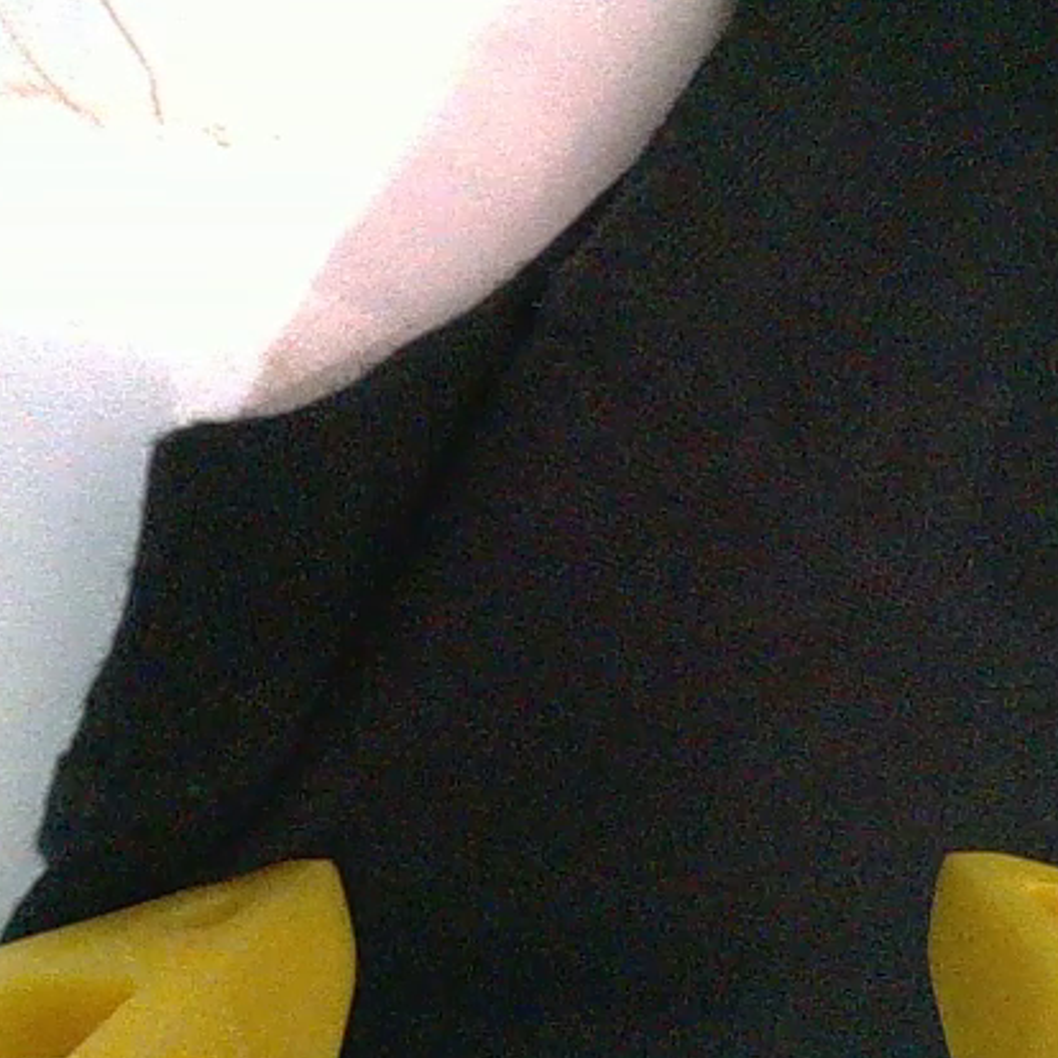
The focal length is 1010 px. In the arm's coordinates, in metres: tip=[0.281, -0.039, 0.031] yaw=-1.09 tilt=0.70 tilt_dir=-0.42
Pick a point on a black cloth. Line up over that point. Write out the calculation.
Black cloth: at (926, 484)
Where the gripper would land: (495, 822)
Offset right in the picture ~ 0.067 m
Offset up in the picture ~ 0.040 m
Picture right, in the arm's axes = (cos(yaw), sin(yaw)) = (cos(-1.09), sin(-1.09)) = (0.462, -0.887)
Picture up, in the arm's axes = (-sin(yaw), cos(yaw)) = (0.887, 0.462)
Move = offset right * picture right + offset up * picture up = 0.067 * (0.462, -0.887) + 0.040 * (0.887, 0.462) = (0.066, -0.041) m
Target = tip + move = (0.281, -0.039) + (0.066, -0.041) = (0.347, -0.080) m
Length of the move = sqrt(0.066**2 + (-0.041)**2) = 0.078 m
Lined up before the move (within 0.02 m)? 0.078 >= 0.02, so no
